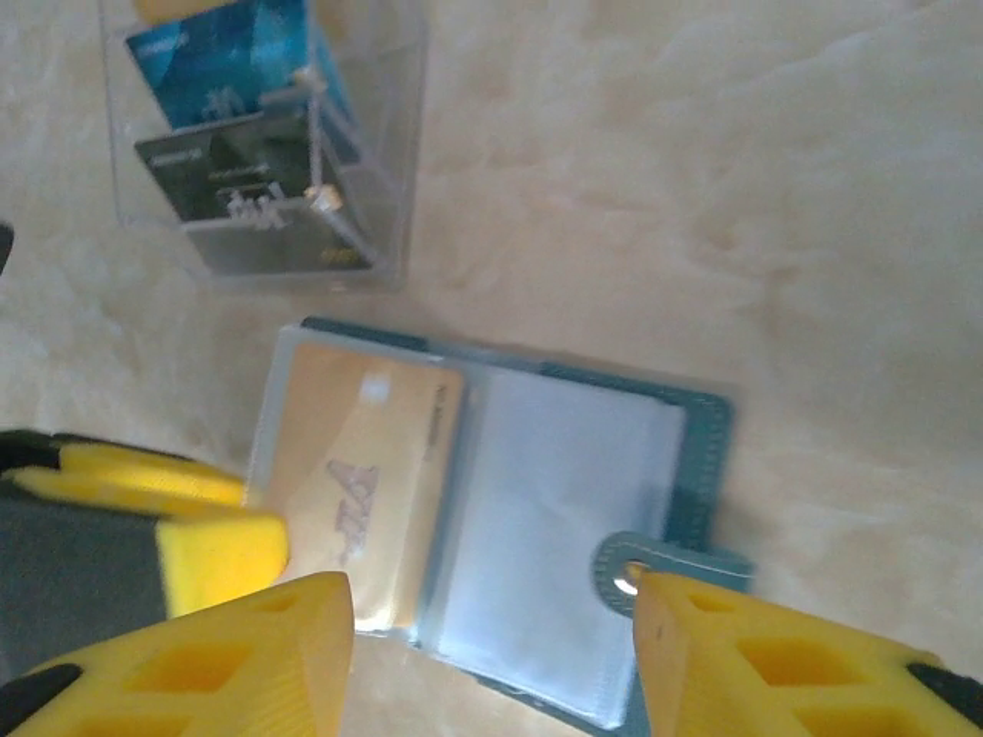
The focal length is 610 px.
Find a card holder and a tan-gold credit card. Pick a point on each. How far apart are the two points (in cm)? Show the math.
Card holder: pixel (572, 456), depth ≈ 17.5 cm
Tan-gold credit card: pixel (366, 421), depth ≈ 19.4 cm
Difference in the image plane ≈ 6.4 cm
Depth difference = 19.4 − 17.5 = 1.9 cm
Total distance = √(difference in the image plane² + depth difference²) = √(6.4² + 1.9²) = 6.7 cm
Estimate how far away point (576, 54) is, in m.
0.196
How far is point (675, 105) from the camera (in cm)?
18.0
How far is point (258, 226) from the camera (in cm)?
22.1
